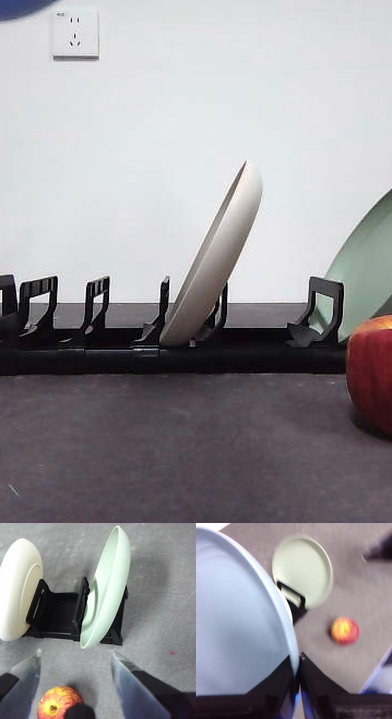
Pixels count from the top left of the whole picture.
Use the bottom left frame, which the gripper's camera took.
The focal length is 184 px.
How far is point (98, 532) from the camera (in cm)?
51.2
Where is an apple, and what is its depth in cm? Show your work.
Pixel: (59, 702)
Edge pixels: (38, 702), (77, 702)
Size in pixels = 77 - 38 = 39 px
Physical size ≈ 6.2 cm
Distance = focal length * physical size / size in pixels = 184 * 6.2 / 39 = 29.3 cm
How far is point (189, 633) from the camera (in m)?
0.314
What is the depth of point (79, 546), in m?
0.513
